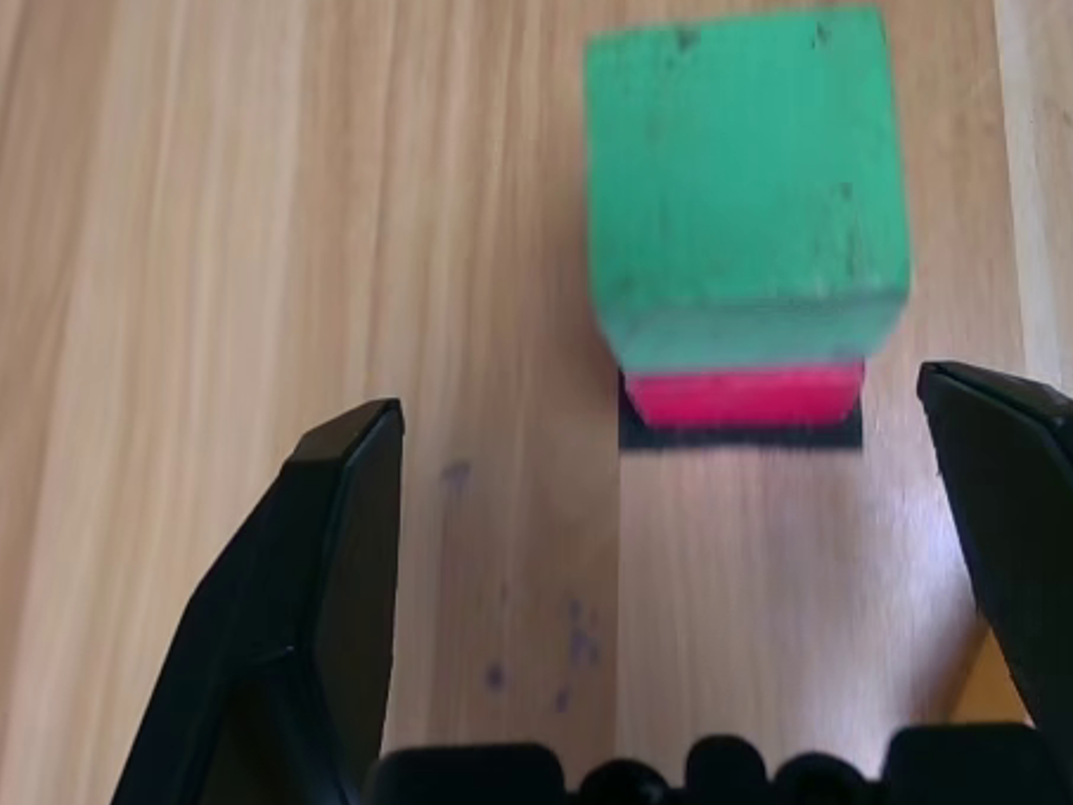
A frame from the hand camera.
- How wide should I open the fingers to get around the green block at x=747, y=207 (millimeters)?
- Something like 39 mm.
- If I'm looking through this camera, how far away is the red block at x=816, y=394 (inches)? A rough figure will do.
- Maybe 6 in.
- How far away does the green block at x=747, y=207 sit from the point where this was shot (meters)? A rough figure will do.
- That's 0.12 m.
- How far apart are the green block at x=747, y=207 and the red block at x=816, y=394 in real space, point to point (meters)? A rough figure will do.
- Looks like 0.06 m.
